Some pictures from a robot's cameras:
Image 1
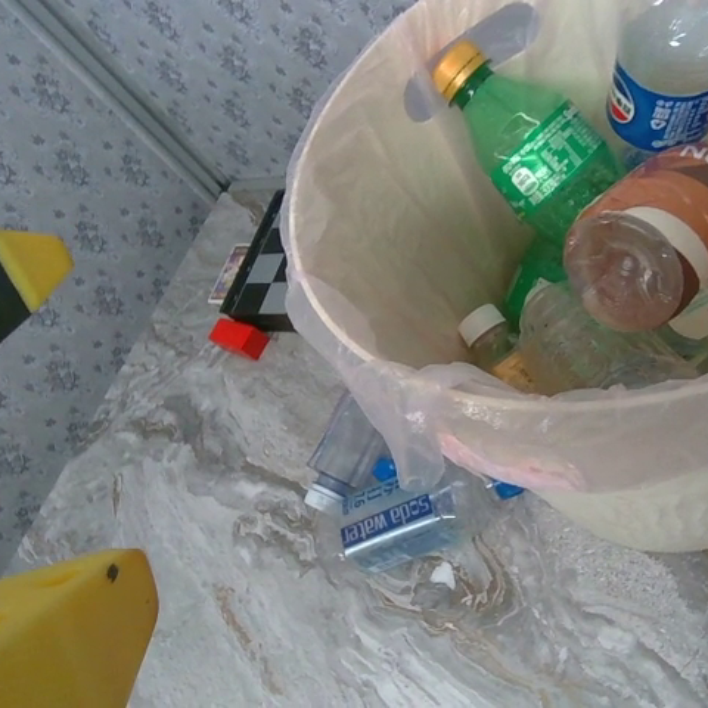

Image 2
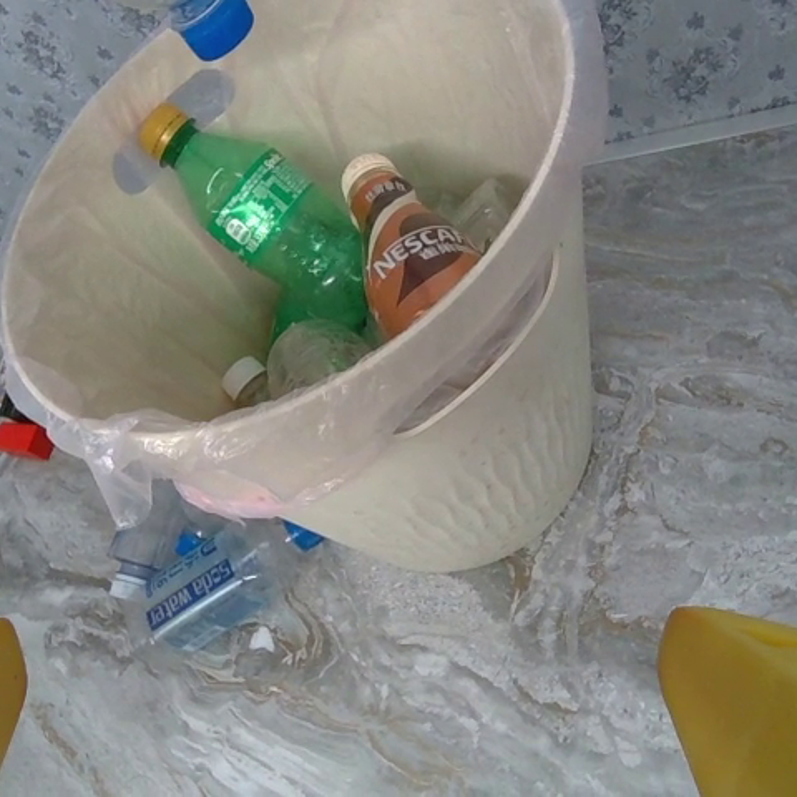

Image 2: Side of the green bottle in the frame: left.
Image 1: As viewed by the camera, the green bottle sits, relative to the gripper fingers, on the right.
